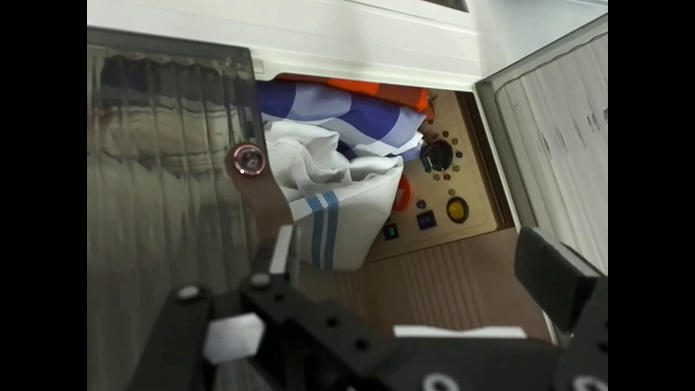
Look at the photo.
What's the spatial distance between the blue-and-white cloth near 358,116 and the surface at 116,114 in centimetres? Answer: about 17.3 centimeters
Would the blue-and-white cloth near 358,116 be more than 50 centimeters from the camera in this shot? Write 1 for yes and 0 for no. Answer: 0
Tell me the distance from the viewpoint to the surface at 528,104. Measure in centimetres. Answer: about 28.8 centimeters
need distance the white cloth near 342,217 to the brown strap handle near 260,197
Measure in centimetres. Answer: about 19.4 centimeters
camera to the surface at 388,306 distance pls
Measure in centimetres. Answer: about 45.3 centimeters
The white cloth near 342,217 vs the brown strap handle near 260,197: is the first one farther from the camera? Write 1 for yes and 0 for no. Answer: 1
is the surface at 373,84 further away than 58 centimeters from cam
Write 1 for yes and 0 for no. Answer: 0
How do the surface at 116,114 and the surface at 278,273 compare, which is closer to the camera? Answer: the surface at 278,273
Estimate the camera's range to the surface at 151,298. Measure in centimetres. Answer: about 16.0 centimeters
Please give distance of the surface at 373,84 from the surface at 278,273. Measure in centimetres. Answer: about 20.8 centimeters
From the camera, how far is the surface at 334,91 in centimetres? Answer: about 28.4 centimeters
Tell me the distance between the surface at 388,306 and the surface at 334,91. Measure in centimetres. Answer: about 26.8 centimeters
